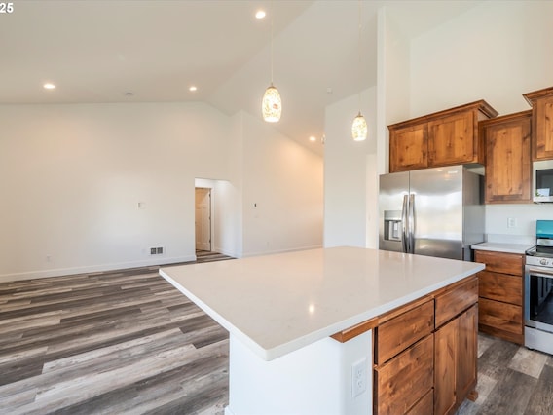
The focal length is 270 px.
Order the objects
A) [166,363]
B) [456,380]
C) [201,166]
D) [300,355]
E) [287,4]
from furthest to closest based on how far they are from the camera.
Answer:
1. [201,166]
2. [287,4]
3. [166,363]
4. [456,380]
5. [300,355]

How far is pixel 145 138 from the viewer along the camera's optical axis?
6060mm

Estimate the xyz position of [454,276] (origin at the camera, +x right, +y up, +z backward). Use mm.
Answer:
(954, -368, -1446)

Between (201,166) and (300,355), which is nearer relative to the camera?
(300,355)

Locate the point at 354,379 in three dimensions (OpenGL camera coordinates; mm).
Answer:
(283, -618, -975)

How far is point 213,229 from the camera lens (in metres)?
8.26

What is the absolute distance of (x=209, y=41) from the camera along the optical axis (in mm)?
3878

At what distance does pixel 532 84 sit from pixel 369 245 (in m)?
3.33

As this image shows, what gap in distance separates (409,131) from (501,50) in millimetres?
1303

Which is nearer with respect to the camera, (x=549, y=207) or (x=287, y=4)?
(x=549, y=207)

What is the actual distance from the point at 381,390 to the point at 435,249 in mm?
2273

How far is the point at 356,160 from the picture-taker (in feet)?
17.6

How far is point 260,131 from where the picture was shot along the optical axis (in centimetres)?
711

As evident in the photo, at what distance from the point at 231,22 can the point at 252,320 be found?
389 cm

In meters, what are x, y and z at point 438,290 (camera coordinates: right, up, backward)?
(0.83, -0.43, -1.39)

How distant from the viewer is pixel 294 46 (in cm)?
439

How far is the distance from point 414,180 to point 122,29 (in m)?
3.79

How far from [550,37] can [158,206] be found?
670cm

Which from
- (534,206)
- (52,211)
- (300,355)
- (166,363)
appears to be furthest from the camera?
(52,211)

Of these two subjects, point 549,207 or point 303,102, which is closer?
point 549,207

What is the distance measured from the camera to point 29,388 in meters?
2.01

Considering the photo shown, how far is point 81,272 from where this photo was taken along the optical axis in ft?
17.8

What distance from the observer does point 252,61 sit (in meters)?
4.86
